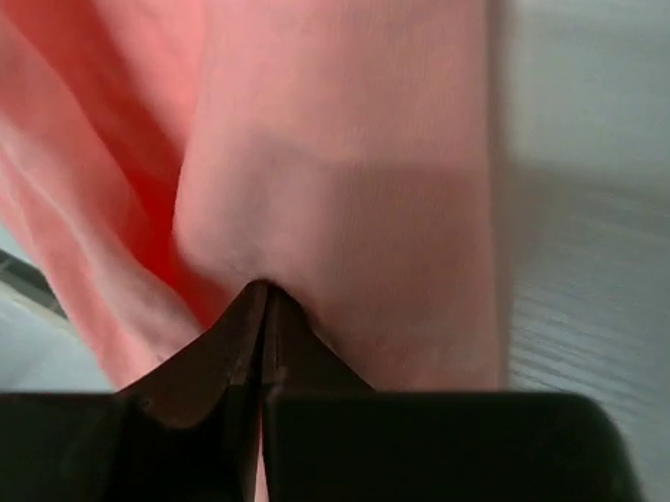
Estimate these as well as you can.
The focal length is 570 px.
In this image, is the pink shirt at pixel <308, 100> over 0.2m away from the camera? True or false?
false
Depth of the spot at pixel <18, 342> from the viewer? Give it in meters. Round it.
0.34
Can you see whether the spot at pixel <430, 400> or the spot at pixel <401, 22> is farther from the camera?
spot at pixel <401, 22>
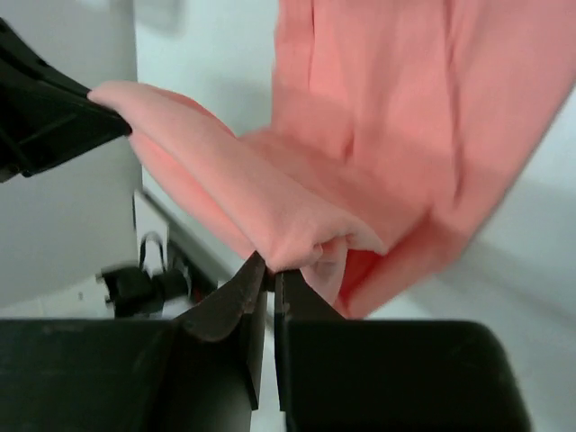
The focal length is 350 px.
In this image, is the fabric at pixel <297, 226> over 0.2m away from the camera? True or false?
false
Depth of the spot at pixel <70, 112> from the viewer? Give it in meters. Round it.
0.26
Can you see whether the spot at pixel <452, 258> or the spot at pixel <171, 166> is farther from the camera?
spot at pixel <452, 258>
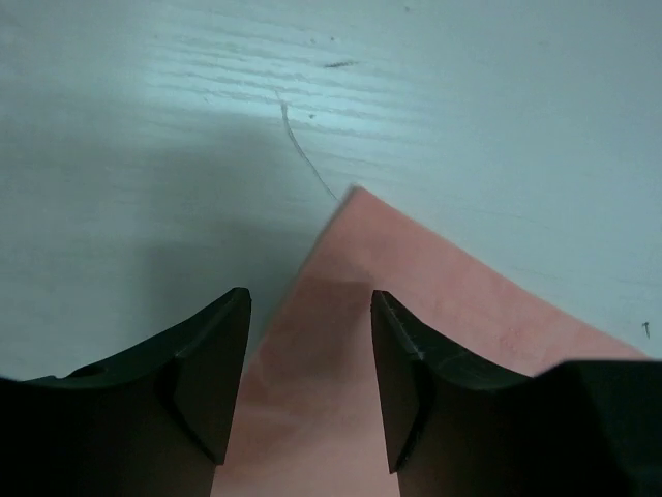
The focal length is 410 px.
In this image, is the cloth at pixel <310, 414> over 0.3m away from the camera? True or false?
false
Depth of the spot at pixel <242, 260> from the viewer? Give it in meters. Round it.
0.16
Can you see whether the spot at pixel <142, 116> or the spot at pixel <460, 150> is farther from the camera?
spot at pixel <460, 150>
